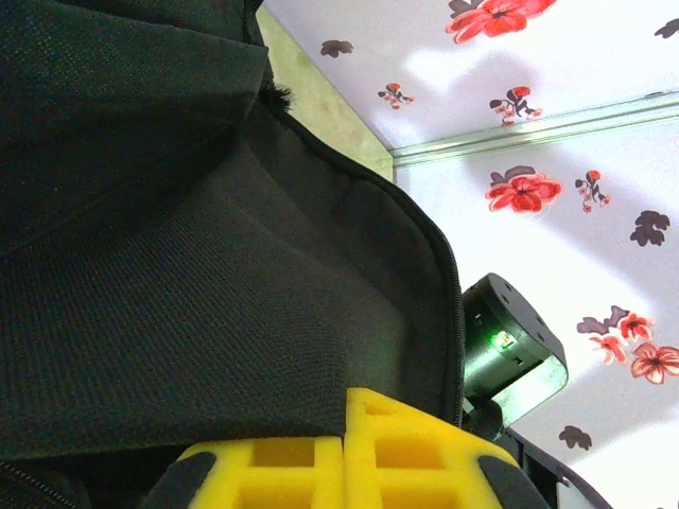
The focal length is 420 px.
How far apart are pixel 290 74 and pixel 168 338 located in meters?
0.445

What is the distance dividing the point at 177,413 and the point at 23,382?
2.4 cm

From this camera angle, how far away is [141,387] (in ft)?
0.228

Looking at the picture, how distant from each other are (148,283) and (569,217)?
0.724 m

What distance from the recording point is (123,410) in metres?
0.065

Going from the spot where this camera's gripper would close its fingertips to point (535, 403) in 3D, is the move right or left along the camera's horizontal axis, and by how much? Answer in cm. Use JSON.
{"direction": "right", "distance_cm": 10.5}

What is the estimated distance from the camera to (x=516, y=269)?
69.9 centimetres

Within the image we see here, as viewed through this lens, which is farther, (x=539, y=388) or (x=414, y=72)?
(x=414, y=72)

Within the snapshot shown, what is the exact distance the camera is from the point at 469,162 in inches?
30.20

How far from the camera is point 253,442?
2.71 inches

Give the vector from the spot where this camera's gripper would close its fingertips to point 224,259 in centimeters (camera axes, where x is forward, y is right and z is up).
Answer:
(0.7, -2.9, 2.9)

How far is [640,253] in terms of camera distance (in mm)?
624

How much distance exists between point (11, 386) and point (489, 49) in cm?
60.3

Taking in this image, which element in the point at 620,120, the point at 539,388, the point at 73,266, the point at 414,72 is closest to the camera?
the point at 73,266

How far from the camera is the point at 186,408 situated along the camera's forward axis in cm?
6.8

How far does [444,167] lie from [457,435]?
2.510ft

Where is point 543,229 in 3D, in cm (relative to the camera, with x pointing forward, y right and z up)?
(69.1, 34.0, 4.1)

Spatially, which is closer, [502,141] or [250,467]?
[250,467]

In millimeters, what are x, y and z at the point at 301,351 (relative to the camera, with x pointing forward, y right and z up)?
(87, -8, -20)

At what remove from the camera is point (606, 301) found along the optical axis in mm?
632

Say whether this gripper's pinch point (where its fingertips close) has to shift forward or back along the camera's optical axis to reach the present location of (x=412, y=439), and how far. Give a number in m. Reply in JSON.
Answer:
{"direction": "back", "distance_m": 0.024}

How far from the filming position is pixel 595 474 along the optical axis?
59.7 centimetres

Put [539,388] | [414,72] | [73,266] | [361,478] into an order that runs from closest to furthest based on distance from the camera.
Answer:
[361,478] < [73,266] < [539,388] < [414,72]

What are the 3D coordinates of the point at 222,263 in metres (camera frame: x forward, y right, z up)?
(0.101, -0.028, -0.002)

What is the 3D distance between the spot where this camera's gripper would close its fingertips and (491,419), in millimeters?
169

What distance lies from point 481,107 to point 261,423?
695mm

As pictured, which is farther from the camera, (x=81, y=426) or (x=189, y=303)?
(x=189, y=303)
